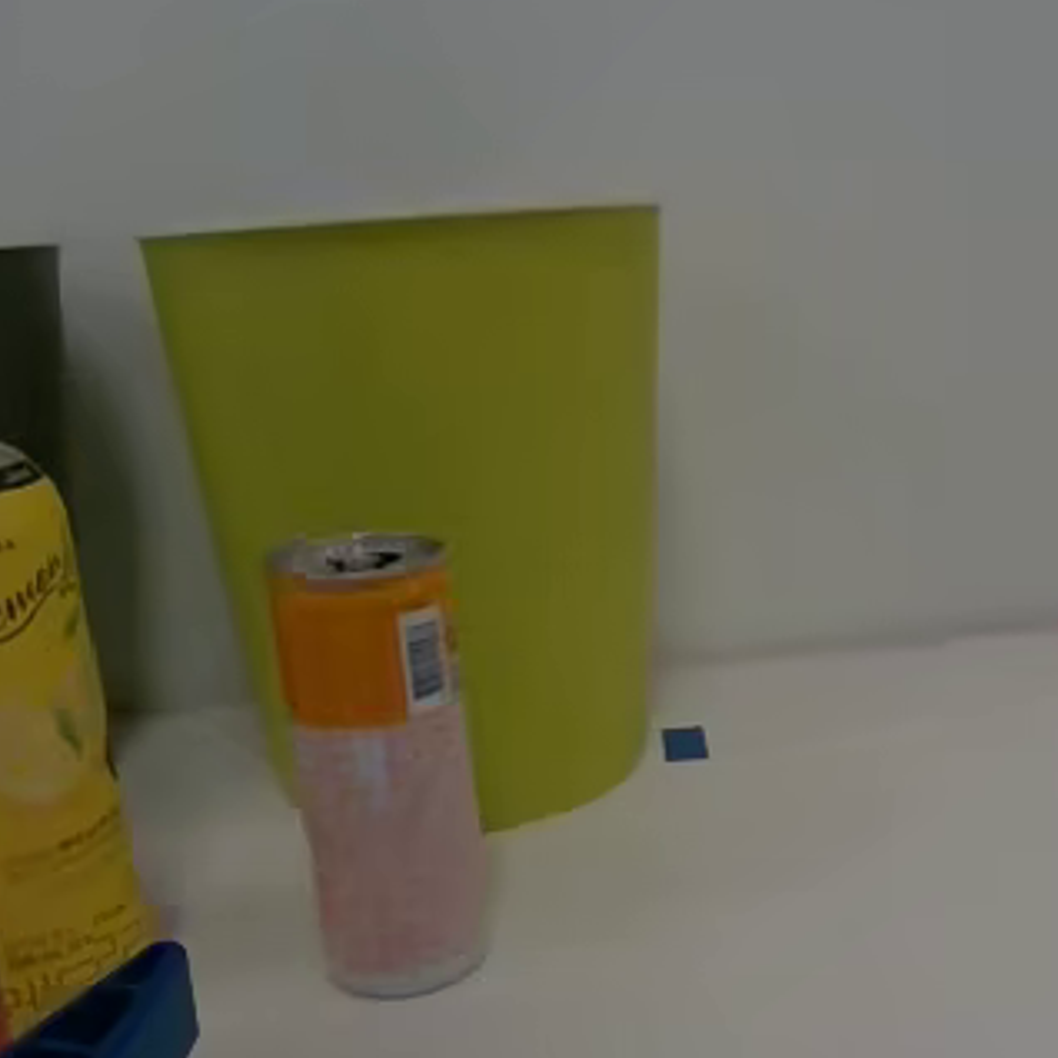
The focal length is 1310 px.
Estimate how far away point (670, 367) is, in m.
0.636
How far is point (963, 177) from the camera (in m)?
0.617
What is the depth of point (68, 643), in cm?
36.7
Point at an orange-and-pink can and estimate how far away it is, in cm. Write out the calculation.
Pixel: (370, 677)
Opposite edges: (353, 533), (409, 993)
Apparent size = √((409 - 353)² + (993 - 533)²) = 463 px
Real size ≈ 14.0 cm
Depth = focal length × real size / apparent size = 1310 × 14.0 / 463 = 39.6 cm
